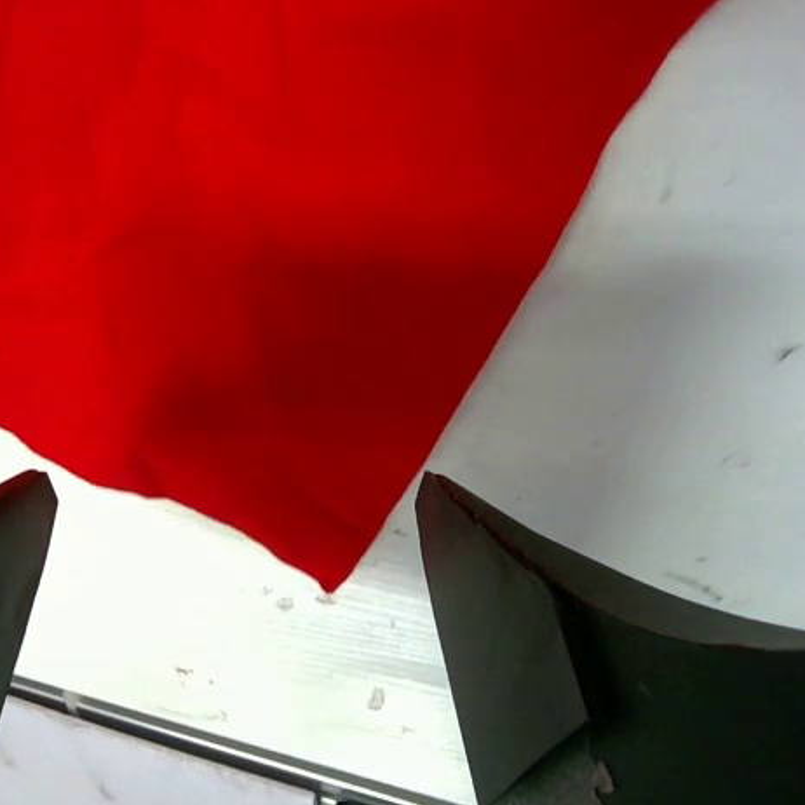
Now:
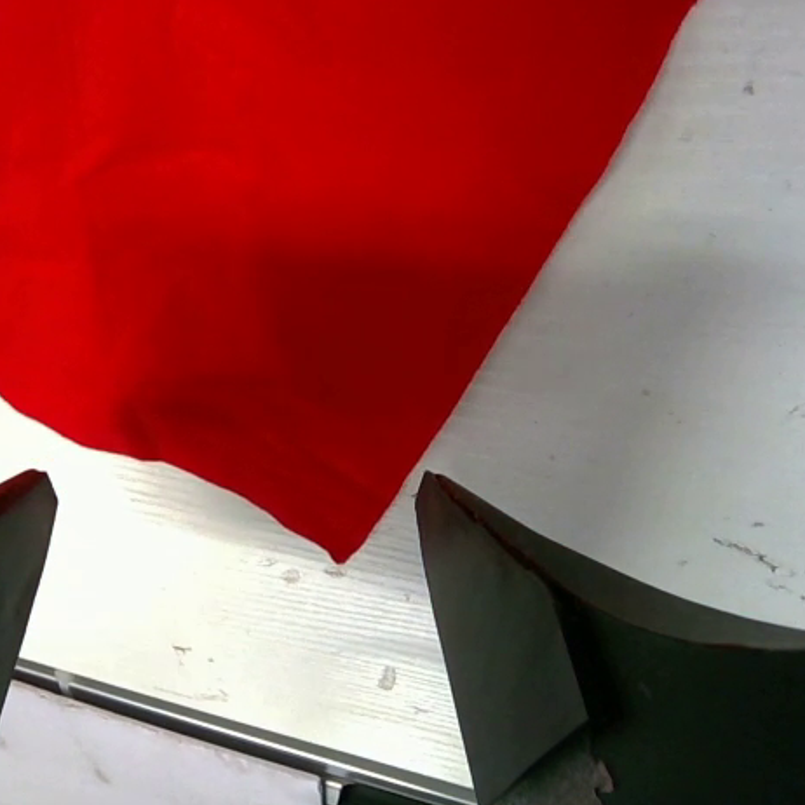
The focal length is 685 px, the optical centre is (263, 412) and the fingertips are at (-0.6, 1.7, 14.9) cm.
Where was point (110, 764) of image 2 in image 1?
[114, 781]
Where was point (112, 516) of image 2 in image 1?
[117, 547]
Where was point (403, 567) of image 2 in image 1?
[388, 596]
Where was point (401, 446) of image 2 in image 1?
[391, 471]
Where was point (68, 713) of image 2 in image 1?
[75, 732]
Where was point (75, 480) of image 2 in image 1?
[83, 515]
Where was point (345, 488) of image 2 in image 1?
[335, 516]
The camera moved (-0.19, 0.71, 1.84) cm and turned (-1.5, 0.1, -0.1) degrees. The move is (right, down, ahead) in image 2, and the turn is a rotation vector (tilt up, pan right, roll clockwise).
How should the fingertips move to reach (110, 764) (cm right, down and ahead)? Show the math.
Match in image 1: (114, 781)
Lens distortion: small
With the camera's turn undone = (114, 781) rotated by (1.5, -0.1, 0.1) degrees = (114, 758)
Shift in y = 758 - 764 = -6 px, too small to triangulate
Estimated depth ≈ 33.6 cm
Right of the camera ≈ -7.6 cm
Down from the camera ≈ 17.4 cm
Offset = (right, down, depth) - fingertips = (-7.6, 17.4, 33.6) - (-0.6, 1.7, 14.9) = (-7.0, 15.7, 18.7) cm
Between the fingers? no
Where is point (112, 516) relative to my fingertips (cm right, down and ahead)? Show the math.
Match in image 1: (117, 547)
Lens distortion: small
With the camera's turn undone = (117, 547) rotated by (1.5, -0.1, 0.1) degrees = (116, 528)
Shift in y = 528 - 516 = 12 px
Pixels from centre = 528 - 412 = 116 px
Depth = (focal length × move down - pixels from centre × move ahead) / shift = (685 × 0.71 - 116 × 1.84) / 12 = (486.35 - 213.44) / 12 = 272.91 / 12 = 22.7 cm
Right of the camera = (x - centre x) × depth / focal length = (112 - 263) × 22.7 / 685 = -5.0 cm
Down from the camera = (y - centre y) × depth / focal length = (516 - 412) × 22.7 / 685 = 3.4 cm
Offset = (right, down, depth) - fingertips = (-5.0, 3.4, 22.7) - (-0.6, 1.7, 14.9) = (-4.4, 1.7, 7.8) cm
Between the fingers? no
